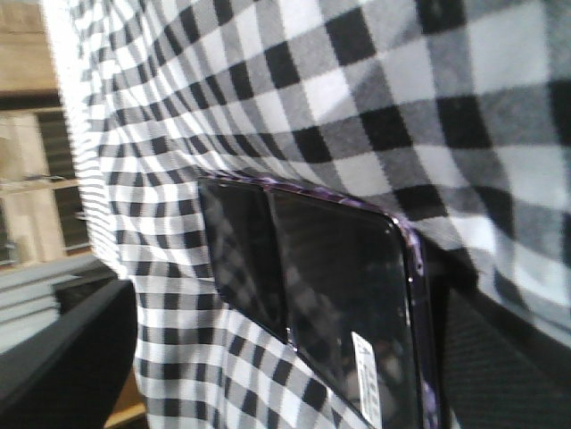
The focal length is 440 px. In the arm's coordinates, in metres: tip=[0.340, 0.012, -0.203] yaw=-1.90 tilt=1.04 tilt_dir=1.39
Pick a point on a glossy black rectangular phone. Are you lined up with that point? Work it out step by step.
Glossy black rectangular phone: at (348, 295)
Where the gripper would land if lowered straight down: (285, 309)
Error right in the image ≈ 0.003 m
Error up in the image ≈ -0.001 m
Image right, in the arm's axes = (cos(yaw), sin(yaw)) = (cos(-1.90), sin(-1.90)) = (-0.323, -0.946)
Image up, in the arm's axes = (-sin(yaw), cos(yaw)) = (0.946, -0.323)
Move = error right × image right + error up × image up = 0.003 × (-0.323, -0.946) + (-0.001) × (0.946, -0.323) = (-0.002, -0.003) m
New position = tip + move = (0.340, 0.012) + (-0.002, -0.003) = (0.338, 0.009) m
Length of the move = √((-0.002)² + (-0.003)²) = 0.004 m
Lined up (within 0.02 m)? 0.004 < 0.02, so yes
